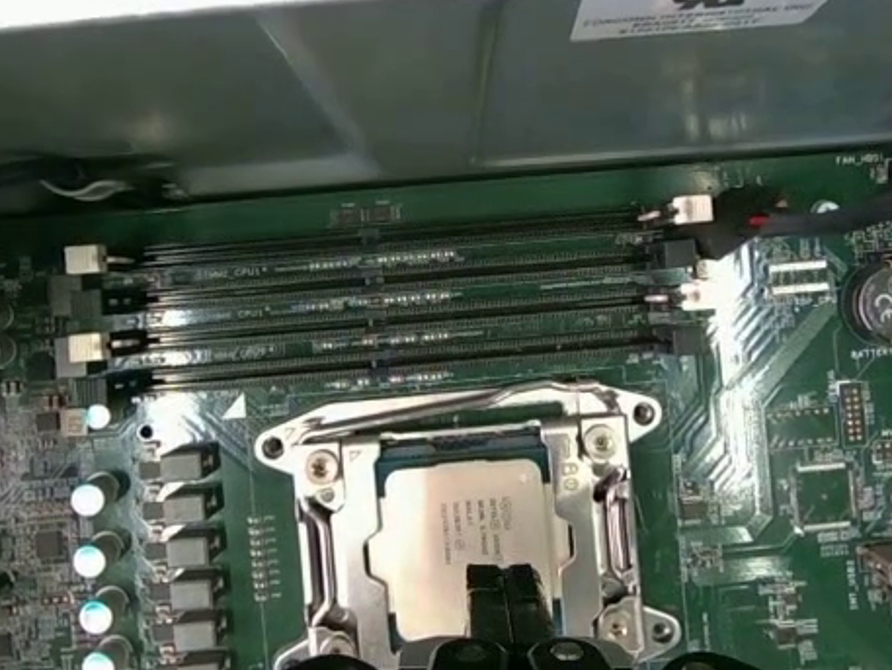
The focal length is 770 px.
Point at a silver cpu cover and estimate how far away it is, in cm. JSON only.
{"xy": [416, 491], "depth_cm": 18.8}
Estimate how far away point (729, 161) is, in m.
0.199
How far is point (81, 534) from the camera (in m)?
0.193
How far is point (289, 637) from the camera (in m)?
0.194
